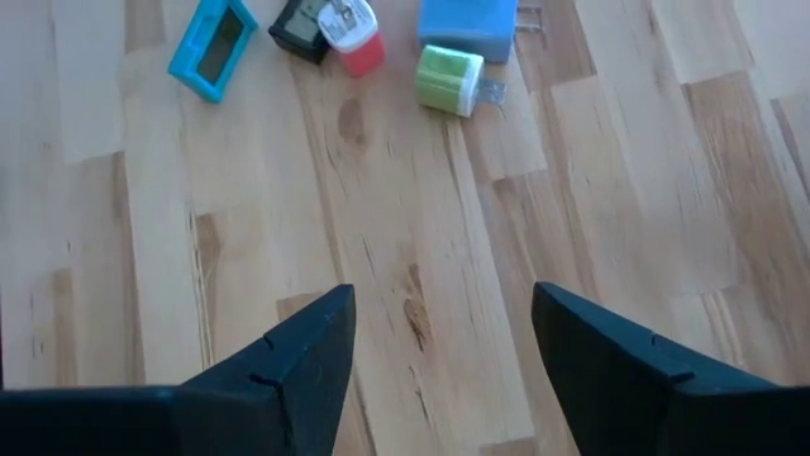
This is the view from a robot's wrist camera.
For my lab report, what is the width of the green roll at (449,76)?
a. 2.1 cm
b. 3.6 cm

b

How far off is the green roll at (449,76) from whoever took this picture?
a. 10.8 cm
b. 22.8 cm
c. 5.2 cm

b

